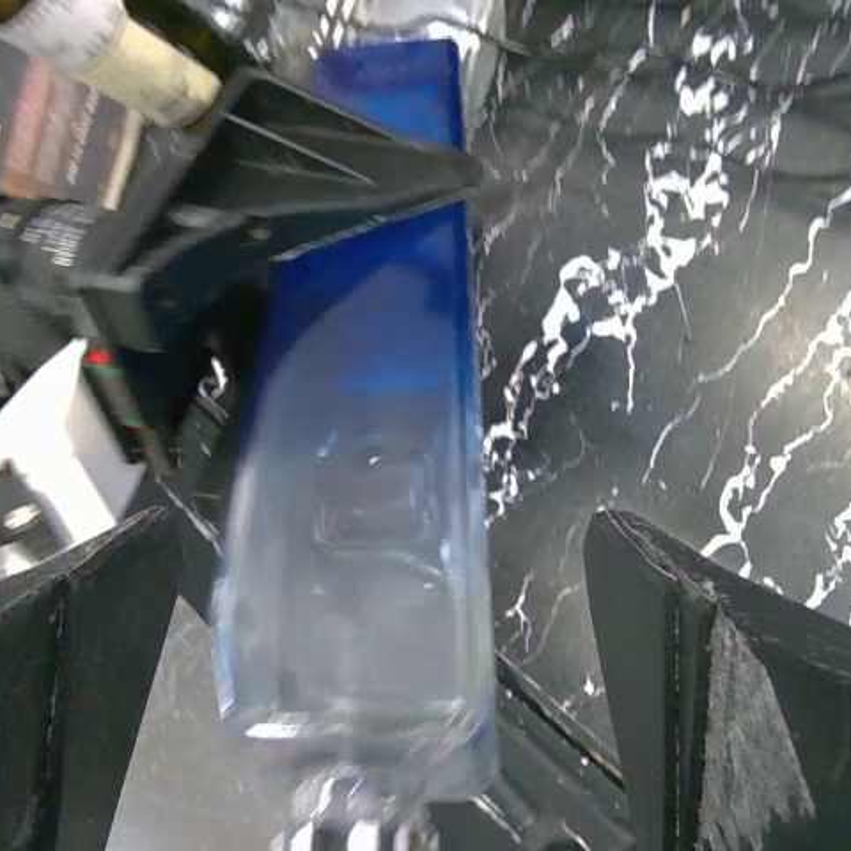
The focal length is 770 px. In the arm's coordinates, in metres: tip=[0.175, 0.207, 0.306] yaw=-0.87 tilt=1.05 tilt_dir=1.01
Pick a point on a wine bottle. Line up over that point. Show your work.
Wine bottle: at (87, 36)
Spot straight below the gripper: (476, 520)
Error right in the picture ≈ -0.268 m
Error up in the picture ≈ 0.263 m
Picture right, in the arm's axes = (cos(yaw), sin(yaw)) = (cos(-0.87), sin(-0.87)) = (0.645, -0.764)
Picture up, in the arm's axes = (-sin(yaw), cos(yaw)) = (0.764, 0.645)
Move = error right × picture right + error up × picture up = -0.268 × (0.645, -0.764) + 0.263 × (0.764, 0.645) = (0.028, 0.374) m
Goal = tip + move = (0.175, 0.207) + (0.028, 0.374) = (0.203, 0.581) m
Distance to move = √(0.028² + 0.374²) = 0.375 m
Already lined up (within 0.02 m)? 0.375 ≥ 0.02, so no
